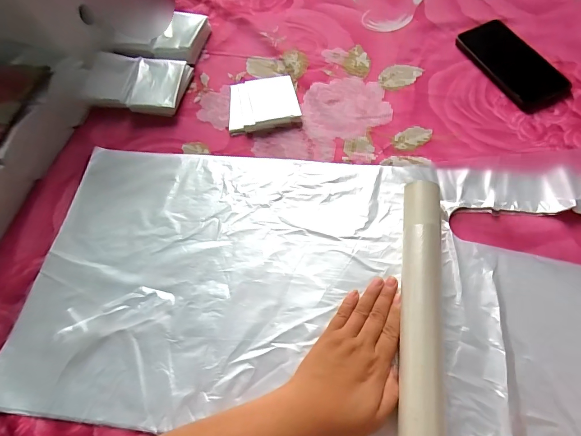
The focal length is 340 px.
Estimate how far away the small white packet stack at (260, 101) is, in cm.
47.9
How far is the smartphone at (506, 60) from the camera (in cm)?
48.3
